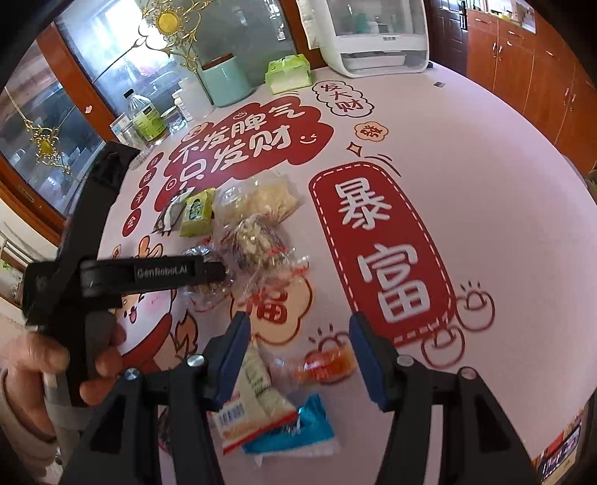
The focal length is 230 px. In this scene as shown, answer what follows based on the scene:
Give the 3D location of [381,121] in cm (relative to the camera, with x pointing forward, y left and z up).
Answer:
(28.8, -12.6, 20.7)

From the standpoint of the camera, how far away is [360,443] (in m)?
0.126

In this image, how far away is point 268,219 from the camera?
0.706ft

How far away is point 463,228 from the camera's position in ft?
0.598

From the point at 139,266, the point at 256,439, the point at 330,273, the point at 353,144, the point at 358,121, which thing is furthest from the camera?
the point at 358,121

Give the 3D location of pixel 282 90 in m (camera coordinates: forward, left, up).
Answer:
(0.423, 0.039, 0.383)

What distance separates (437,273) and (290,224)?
0.152 metres

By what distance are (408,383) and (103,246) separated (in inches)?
20.74

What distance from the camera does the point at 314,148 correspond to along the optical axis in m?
0.287

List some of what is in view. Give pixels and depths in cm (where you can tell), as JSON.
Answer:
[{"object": "blue packet", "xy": [302, 428], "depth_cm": 12.6}, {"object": "table", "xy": [503, 208]}, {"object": "cream packet", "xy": [258, 384], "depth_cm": 14.5}, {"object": "orange wrapped sweet", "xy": [324, 364], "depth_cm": 14.5}]

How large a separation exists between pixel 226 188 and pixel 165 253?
122 millimetres

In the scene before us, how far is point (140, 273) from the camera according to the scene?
10.2 centimetres

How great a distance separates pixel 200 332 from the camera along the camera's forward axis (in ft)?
0.665

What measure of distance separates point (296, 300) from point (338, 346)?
53mm

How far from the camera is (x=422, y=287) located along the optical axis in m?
0.171

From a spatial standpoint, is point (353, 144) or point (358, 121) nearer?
point (353, 144)

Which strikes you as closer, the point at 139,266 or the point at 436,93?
the point at 139,266

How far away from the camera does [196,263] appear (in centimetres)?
13.8
